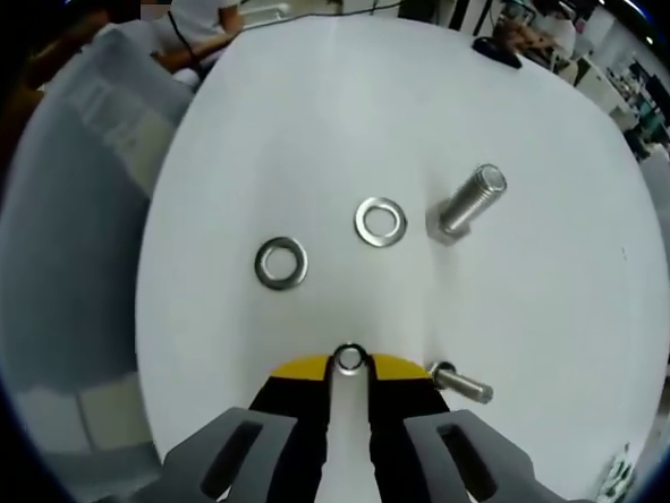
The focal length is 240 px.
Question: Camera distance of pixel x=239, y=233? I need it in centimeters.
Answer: 16.0 cm

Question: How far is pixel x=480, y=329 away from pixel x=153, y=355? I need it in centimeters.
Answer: 24.4 cm

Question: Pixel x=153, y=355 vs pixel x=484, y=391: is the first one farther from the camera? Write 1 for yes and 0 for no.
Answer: 1

